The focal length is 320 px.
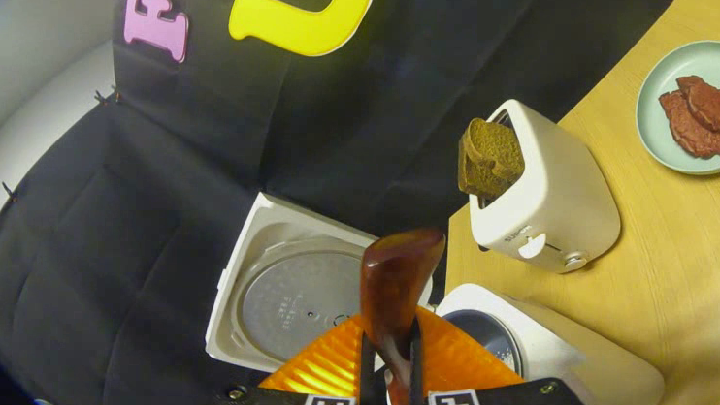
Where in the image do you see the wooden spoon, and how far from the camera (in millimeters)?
[394, 287], 93 millimeters

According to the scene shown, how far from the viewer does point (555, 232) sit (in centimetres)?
28.5

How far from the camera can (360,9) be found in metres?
0.47

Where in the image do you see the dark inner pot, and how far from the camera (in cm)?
(487, 331), 25.5 cm

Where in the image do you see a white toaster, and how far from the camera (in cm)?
[549,202], 26.5 cm

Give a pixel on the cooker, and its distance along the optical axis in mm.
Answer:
(569, 365), 155 mm

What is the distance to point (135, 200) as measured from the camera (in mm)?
856

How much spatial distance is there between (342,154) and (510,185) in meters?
0.46

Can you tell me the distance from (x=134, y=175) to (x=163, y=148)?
0.16 m

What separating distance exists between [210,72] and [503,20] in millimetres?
674

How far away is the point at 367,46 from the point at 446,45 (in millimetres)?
151

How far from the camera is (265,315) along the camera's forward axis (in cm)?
29.6

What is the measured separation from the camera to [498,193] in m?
0.34

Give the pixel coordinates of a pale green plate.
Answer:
(666, 122)

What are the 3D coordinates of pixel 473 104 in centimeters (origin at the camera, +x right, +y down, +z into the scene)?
(21.7, -21.4, 54.7)

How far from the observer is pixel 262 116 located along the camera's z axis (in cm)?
70.4

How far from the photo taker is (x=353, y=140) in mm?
682

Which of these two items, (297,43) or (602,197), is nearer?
(602,197)

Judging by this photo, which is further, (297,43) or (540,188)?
(297,43)

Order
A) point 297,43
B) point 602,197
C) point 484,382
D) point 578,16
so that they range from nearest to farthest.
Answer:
point 484,382 < point 602,197 < point 578,16 < point 297,43

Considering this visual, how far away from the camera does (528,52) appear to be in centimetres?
43.6

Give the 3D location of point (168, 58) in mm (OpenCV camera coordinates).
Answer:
(-547, -431, 656)
